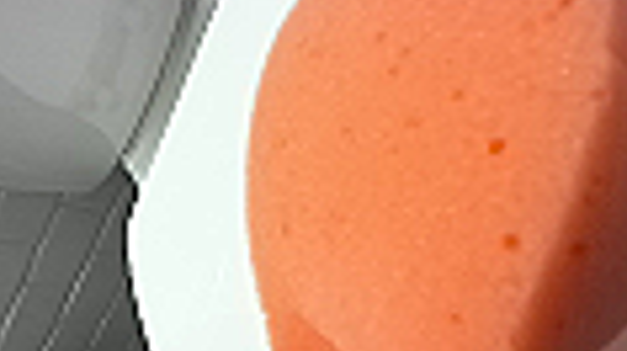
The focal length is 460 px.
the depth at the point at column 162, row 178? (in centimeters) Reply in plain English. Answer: The camera sees the point at column 162, row 178 at a depth of 42.0 centimeters.
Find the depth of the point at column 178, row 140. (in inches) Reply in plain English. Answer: Looking through the camera, the point at column 178, row 140 is about 16.2 inches away.
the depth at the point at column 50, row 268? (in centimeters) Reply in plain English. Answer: The camera sees the point at column 50, row 268 at a depth of 77.5 centimeters.
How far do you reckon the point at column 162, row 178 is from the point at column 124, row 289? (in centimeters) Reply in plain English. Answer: The segment joining the point at column 162, row 178 and the point at column 124, row 289 has a length of 54.0 centimeters.
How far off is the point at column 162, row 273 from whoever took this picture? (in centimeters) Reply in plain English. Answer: The camera is separated from the point at column 162, row 273 by 39.0 centimeters.
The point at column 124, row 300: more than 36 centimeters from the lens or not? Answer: Yes.
